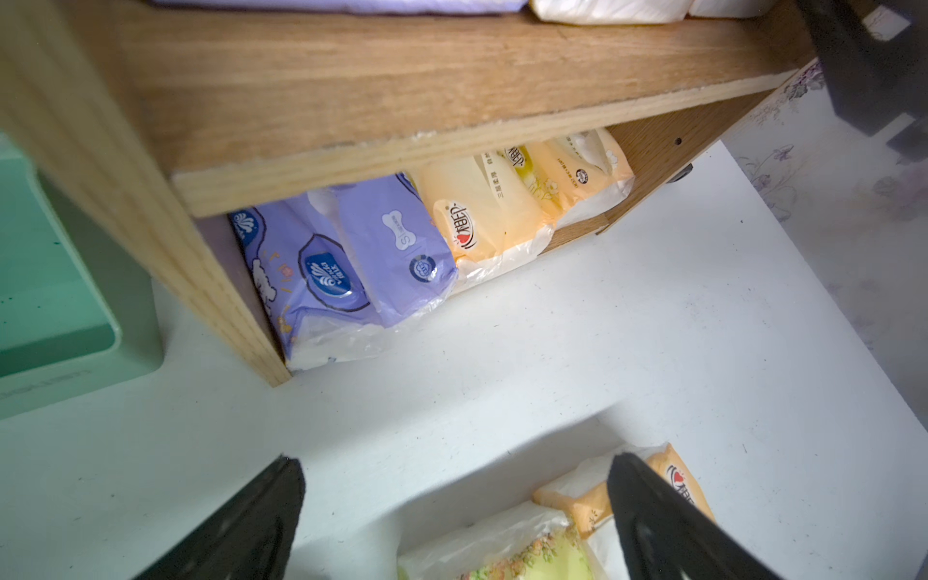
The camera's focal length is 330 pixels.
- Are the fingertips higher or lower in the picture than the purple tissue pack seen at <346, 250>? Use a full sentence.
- The fingertips are lower in the picture.
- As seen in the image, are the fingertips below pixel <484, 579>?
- No.
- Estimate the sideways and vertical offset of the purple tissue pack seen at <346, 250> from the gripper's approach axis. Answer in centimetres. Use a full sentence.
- Aligning the claw with the purple tissue pack seen at <346, 250> in the gripper's frame takes 5.5 cm left and 3.1 cm up.
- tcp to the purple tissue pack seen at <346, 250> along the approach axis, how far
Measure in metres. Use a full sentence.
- Only counting the approach direction, the purple tissue pack seen at <346, 250> is forward of the fingertip plane by 0.086 m.
